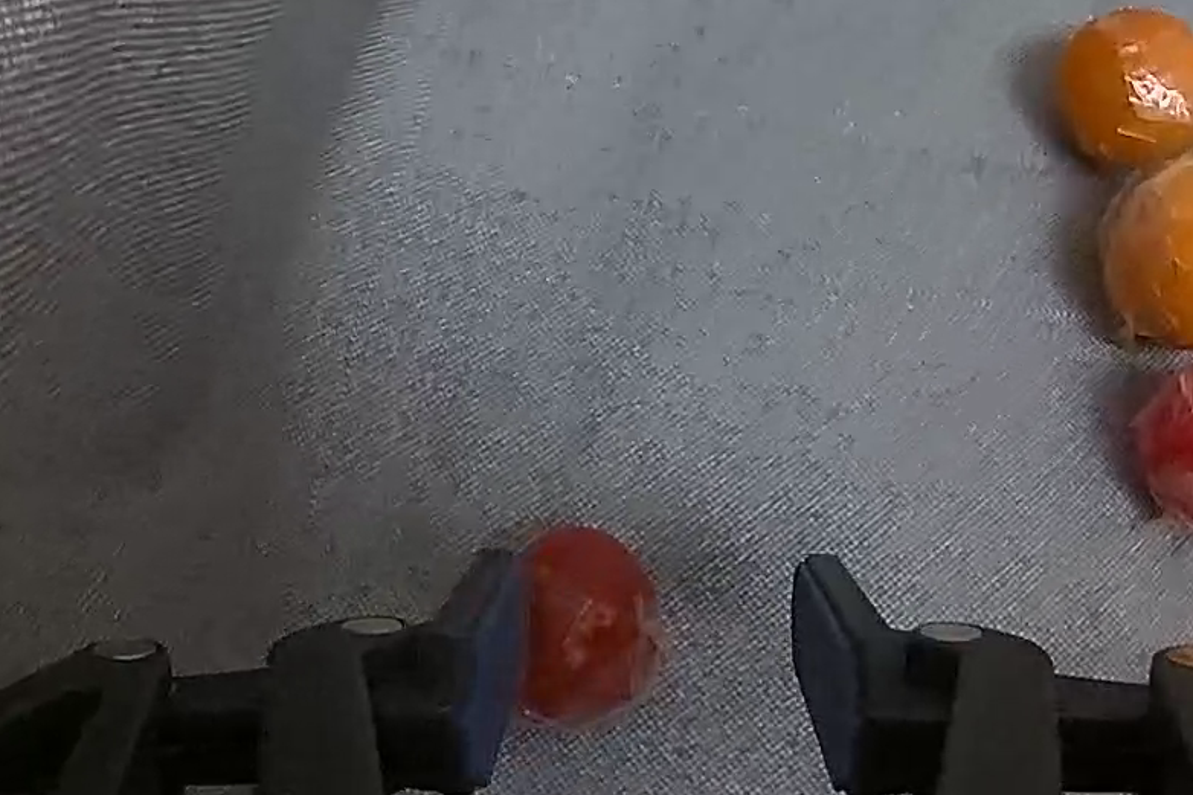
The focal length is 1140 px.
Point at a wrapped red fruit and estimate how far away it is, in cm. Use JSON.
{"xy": [585, 618], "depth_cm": 18.2}
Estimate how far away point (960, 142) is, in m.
0.254
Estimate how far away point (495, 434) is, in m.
0.219
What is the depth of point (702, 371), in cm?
22.8
